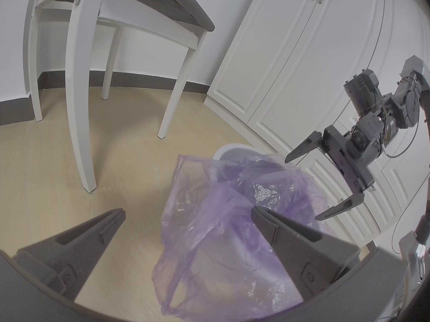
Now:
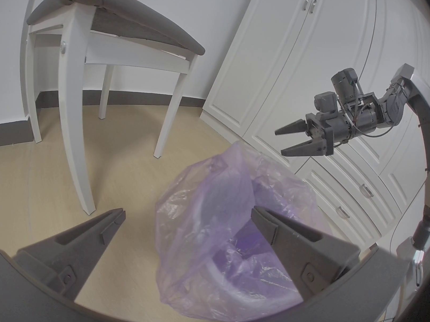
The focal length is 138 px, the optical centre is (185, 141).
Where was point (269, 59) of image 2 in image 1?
[276, 45]
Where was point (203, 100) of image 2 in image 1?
[207, 86]
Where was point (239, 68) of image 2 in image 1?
[245, 54]
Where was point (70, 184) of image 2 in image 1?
[70, 162]
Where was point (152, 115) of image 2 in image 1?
[155, 98]
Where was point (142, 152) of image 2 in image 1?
[145, 133]
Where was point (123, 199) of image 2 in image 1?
[125, 178]
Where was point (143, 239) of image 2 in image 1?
[146, 219]
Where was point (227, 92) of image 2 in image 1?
[232, 77]
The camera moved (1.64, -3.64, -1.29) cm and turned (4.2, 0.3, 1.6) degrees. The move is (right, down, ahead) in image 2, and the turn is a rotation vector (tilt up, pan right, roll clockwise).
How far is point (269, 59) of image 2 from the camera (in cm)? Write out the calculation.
Same point in image 1: (276, 45)
Lens distortion: too large to triangulate
Estimated depth ≈ 66.5 cm
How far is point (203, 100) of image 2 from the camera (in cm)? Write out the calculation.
Same point in image 1: (207, 86)
Lens distortion: small
Without the rotation = (207, 86) rotated by (-4.2, -0.3, -1.6) degrees = (204, 97)
Disparity in y = 97 - 100 = -3 px, too small to triangulate
Estimated depth ≈ 136.1 cm
